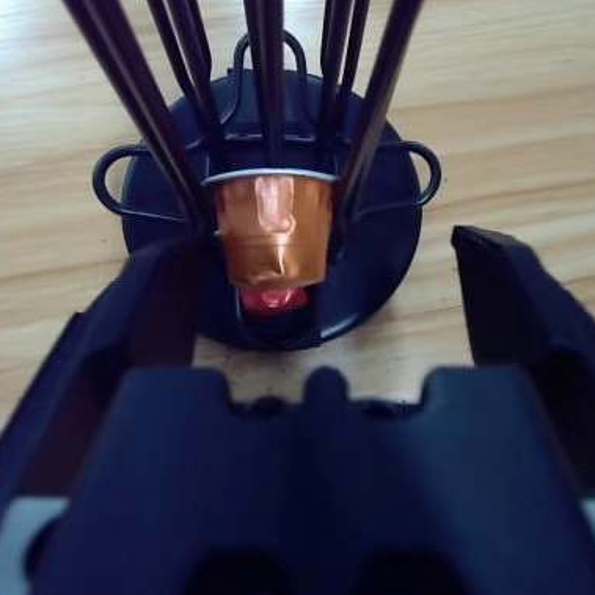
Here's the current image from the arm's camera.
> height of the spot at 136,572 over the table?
about 12.2 centimeters
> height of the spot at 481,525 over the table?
about 12.2 centimeters
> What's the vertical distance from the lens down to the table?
about 16.9 centimeters
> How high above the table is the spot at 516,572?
about 12.5 centimeters
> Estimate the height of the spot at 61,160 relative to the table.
about 0.0 centimeters
